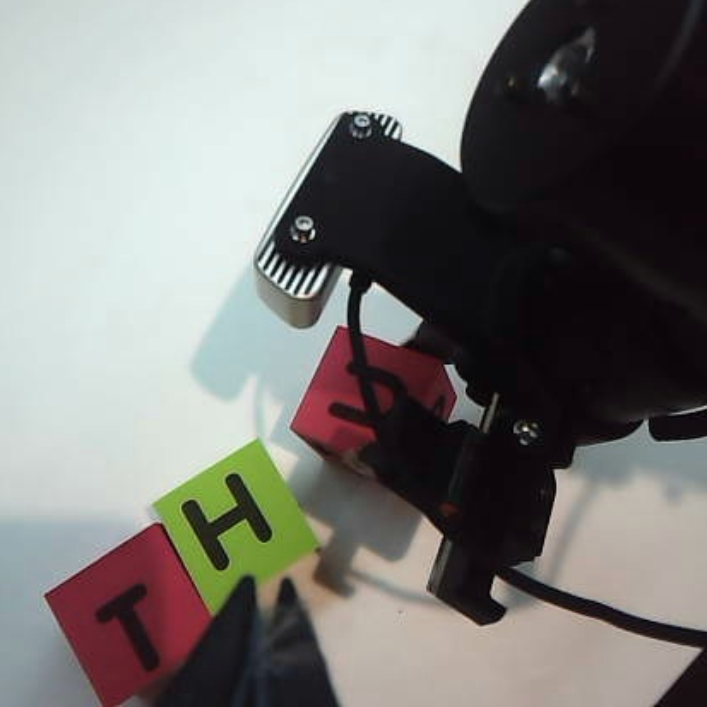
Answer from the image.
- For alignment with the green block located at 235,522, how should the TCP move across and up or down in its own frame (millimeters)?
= left: 35 and down: 156
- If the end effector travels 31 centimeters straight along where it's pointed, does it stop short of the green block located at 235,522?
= No.
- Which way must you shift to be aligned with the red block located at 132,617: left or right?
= left
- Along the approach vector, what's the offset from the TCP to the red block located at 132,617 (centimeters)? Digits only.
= 14.2
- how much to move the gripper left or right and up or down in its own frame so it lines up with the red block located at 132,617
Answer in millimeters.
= left: 73 and down: 179
